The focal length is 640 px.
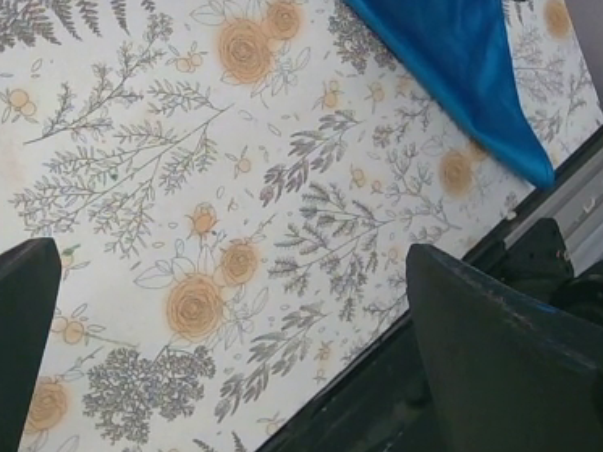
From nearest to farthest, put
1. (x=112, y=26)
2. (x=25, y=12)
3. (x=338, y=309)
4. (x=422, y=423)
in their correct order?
1. (x=25, y=12)
2. (x=112, y=26)
3. (x=338, y=309)
4. (x=422, y=423)

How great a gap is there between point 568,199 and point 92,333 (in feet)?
1.573

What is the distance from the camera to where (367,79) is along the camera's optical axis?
1.590 ft

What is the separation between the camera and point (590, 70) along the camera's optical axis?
27.67 inches

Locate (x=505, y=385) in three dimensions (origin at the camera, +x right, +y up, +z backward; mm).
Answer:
(31, -24, -102)

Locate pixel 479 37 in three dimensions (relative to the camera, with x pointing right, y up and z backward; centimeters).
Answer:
(15.4, 16.4, -55.7)

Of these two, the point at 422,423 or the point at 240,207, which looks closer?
the point at 240,207

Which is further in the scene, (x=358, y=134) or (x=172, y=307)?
(x=358, y=134)

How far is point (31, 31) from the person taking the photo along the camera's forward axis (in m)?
0.335

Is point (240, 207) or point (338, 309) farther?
point (338, 309)

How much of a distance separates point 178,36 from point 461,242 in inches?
11.68

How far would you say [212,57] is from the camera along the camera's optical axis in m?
0.404

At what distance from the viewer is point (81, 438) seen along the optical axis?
359mm

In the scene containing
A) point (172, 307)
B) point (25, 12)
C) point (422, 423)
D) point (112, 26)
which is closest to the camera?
point (25, 12)

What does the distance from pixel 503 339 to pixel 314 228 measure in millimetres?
355

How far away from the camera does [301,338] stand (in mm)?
451

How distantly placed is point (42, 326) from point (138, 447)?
0.887 feet

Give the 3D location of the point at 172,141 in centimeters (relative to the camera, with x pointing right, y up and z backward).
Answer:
(-8.1, 5.3, -38.8)

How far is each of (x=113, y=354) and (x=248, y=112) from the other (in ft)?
0.581

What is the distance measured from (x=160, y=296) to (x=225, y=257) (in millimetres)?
51

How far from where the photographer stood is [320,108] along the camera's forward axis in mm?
458

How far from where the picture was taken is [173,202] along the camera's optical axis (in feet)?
1.280

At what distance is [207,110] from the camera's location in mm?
403
